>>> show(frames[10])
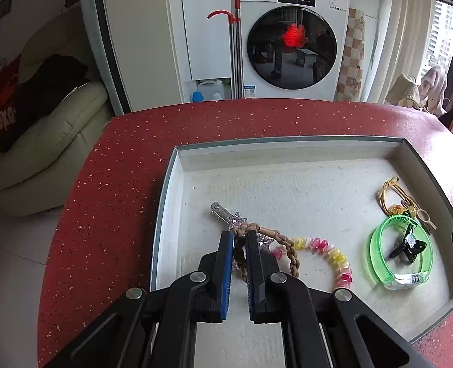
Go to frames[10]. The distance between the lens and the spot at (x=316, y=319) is 53 millimetres.
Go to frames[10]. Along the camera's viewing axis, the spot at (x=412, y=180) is 183 millimetres out.
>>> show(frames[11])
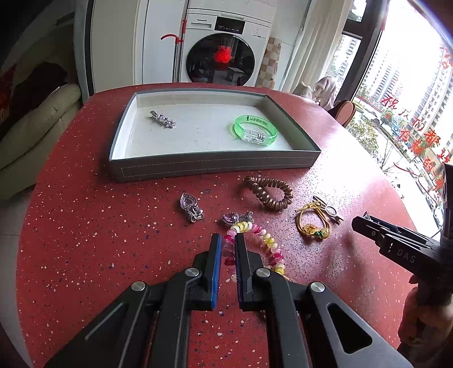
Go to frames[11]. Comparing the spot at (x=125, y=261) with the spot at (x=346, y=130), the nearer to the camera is the spot at (x=125, y=261).
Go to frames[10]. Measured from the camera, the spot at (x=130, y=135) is 295 millimetres away.
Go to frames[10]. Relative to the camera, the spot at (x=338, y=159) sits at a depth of 217 millimetres.
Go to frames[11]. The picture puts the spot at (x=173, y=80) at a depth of 867 millimetres.
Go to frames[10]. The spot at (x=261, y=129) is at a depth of 272 millimetres.
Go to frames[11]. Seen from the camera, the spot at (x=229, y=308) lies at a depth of 126 millimetres.
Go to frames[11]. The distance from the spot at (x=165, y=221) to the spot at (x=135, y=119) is 213 millimetres.
